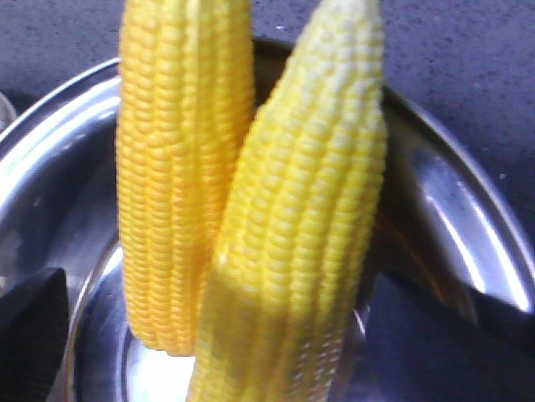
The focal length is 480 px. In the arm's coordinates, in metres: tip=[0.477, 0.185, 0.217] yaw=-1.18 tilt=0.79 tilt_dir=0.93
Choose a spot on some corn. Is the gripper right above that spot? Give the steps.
Corn: at (293, 241)
Where the gripper would land: (270, 312)
Gap right in the image ≈ 0.012 m
Gap up in the image ≈ 0.020 m
Image right, in the arm's axes = (cos(yaw), sin(yaw)) = (cos(-1.18), sin(-1.18)) = (0.381, -0.925)
Image up, in the arm's axes = (-sin(yaw), cos(yaw)) = (0.925, 0.381)
Move = gap right * image right + gap up * image up = 0.012 * (0.381, -0.925) + 0.020 * (0.925, 0.381) = (0.023, -0.003) m
New position = tip + move = (0.477, 0.185) + (0.023, -0.003) = (0.500, 0.182) m
Distance to move = sqrt(0.023^2 + (-0.003)^2) = 0.023 m
Lined up (within 0.02 m)? 0.023 >= 0.02, so no
